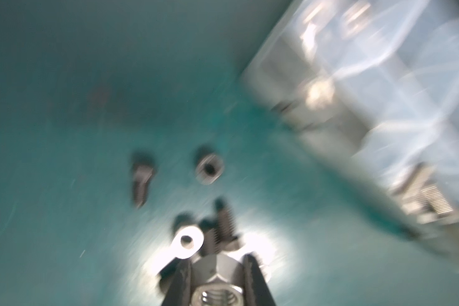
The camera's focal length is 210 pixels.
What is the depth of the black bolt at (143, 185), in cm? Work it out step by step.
True size: about 3.3 cm
Edges: (143, 164), (143, 204)
Size in pixels = 204 - 164 = 40 px
Distance from the camera = focal length * true size / size in pixels = 210 * 3.3 / 40 = 17.3 cm
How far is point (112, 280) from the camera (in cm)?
18.1
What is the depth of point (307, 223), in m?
0.220
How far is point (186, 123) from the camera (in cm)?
18.3
